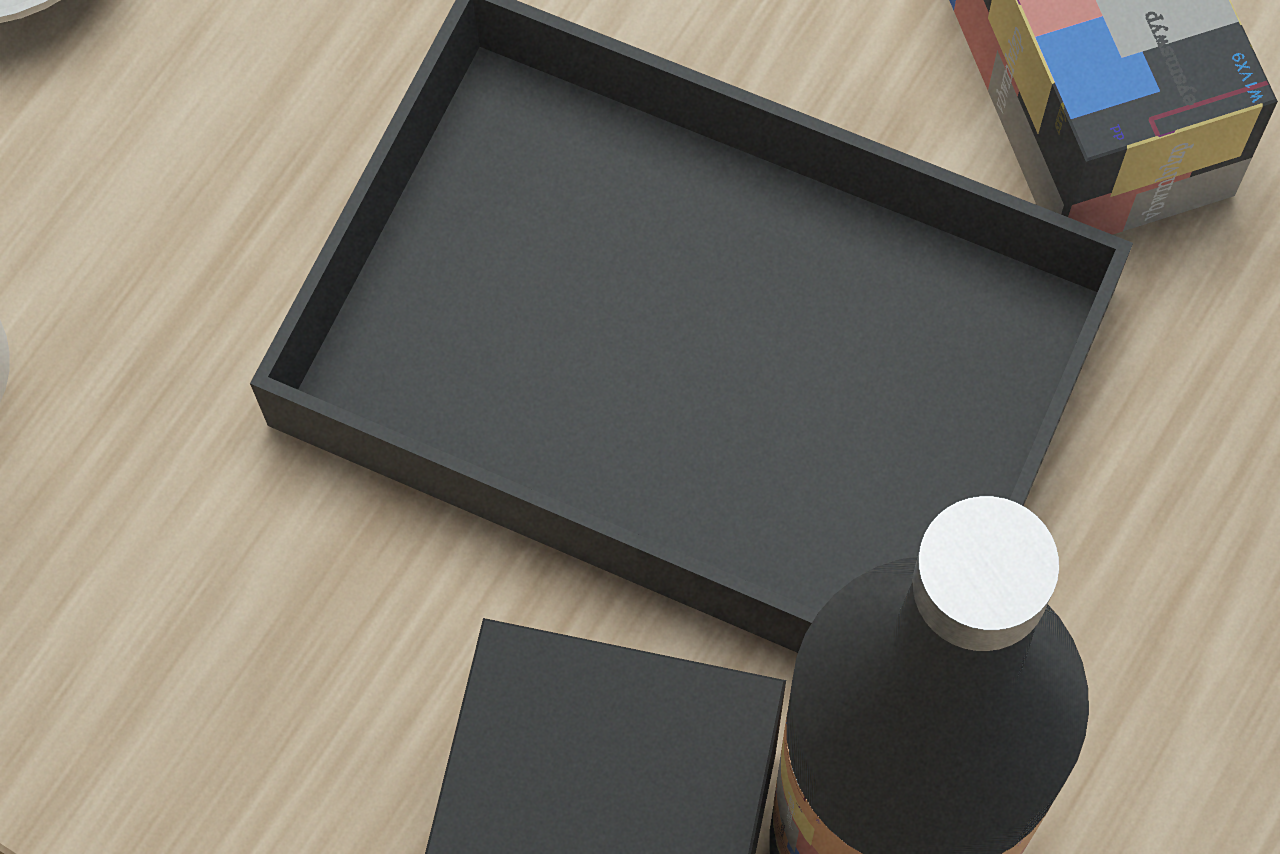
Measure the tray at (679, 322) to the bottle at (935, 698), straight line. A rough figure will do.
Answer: Approx. 12 inches.
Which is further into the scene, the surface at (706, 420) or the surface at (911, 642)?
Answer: The surface at (706, 420).
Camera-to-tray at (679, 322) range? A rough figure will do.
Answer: Approx. 36 inches.
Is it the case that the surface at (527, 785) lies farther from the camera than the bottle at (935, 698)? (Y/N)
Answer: Y.
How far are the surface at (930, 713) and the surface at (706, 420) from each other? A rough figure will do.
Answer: Approx. 11 inches.
